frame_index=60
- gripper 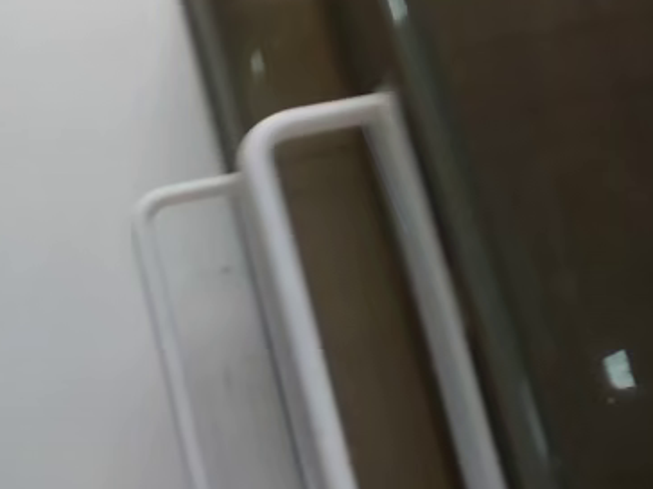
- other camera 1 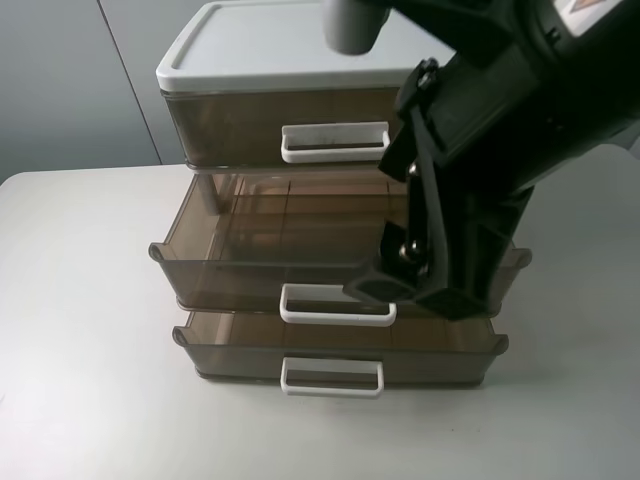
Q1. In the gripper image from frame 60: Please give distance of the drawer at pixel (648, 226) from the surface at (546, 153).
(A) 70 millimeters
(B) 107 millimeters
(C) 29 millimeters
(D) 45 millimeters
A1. (D) 45 millimeters

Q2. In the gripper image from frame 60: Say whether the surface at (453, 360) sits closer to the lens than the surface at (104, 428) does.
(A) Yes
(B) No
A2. (A) Yes

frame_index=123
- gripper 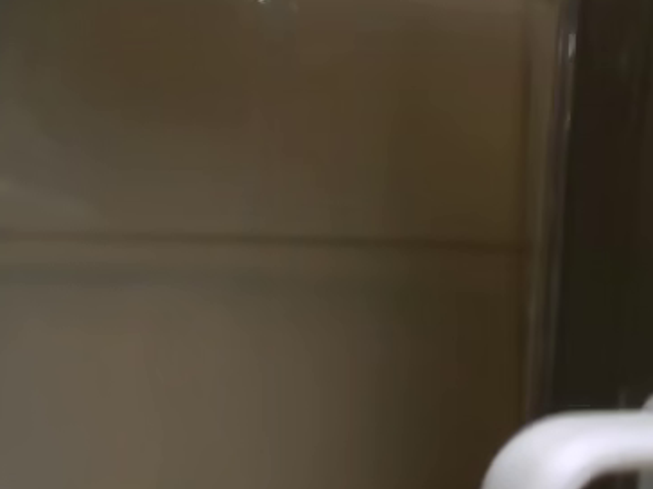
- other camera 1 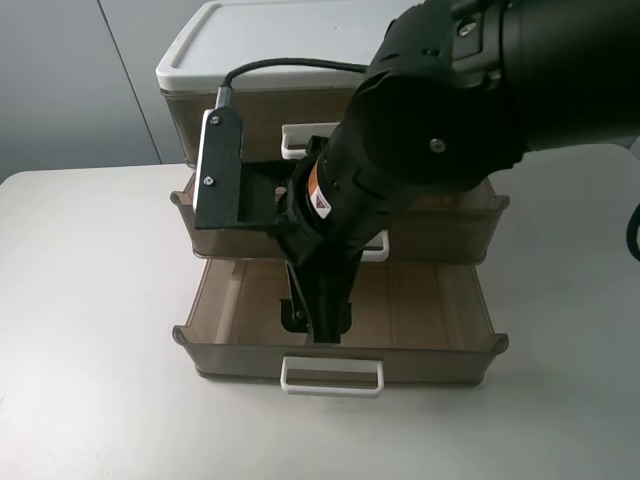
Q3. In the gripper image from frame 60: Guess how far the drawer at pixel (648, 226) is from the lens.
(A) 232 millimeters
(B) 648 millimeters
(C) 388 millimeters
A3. (C) 388 millimeters

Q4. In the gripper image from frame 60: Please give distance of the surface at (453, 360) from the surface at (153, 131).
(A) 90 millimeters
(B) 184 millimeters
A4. (B) 184 millimeters

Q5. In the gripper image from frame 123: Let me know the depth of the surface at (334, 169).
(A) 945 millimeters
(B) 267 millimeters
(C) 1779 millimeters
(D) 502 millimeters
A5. (B) 267 millimeters

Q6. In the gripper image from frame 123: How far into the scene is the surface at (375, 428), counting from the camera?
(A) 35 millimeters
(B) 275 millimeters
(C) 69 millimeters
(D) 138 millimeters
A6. (B) 275 millimeters

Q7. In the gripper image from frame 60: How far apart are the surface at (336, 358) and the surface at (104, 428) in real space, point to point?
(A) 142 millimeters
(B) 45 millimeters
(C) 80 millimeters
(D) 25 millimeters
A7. (C) 80 millimeters

